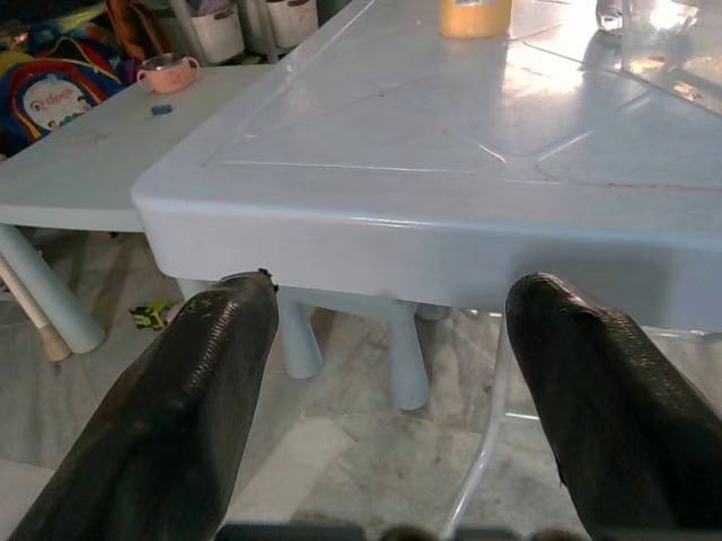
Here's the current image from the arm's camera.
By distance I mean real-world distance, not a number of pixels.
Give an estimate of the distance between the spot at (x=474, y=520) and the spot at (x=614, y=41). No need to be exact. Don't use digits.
seventy-four centimetres
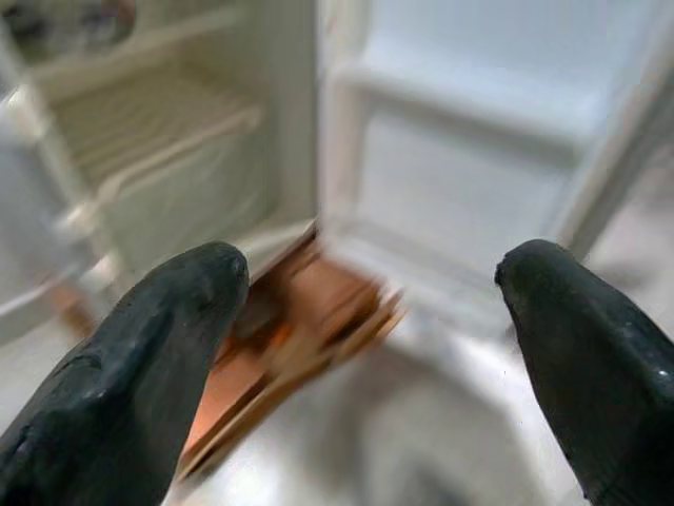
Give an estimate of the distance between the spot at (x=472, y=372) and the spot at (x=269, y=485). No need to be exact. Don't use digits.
forty-seven centimetres
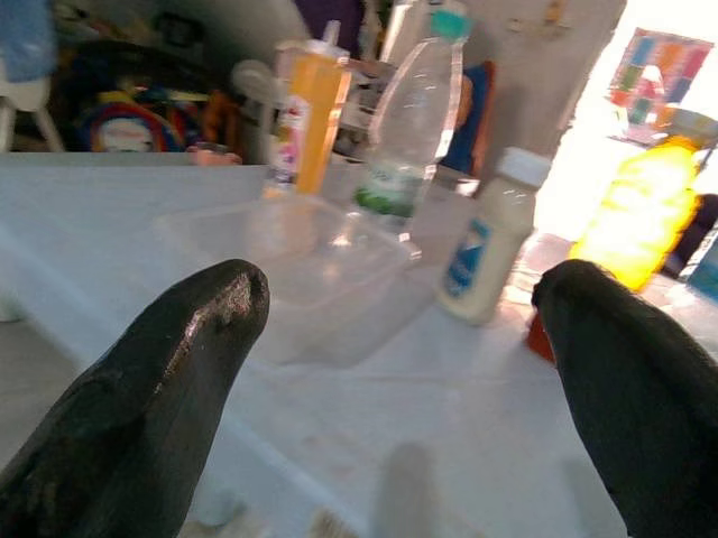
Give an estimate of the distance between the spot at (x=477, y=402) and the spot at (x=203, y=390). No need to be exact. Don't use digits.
twenty-five centimetres
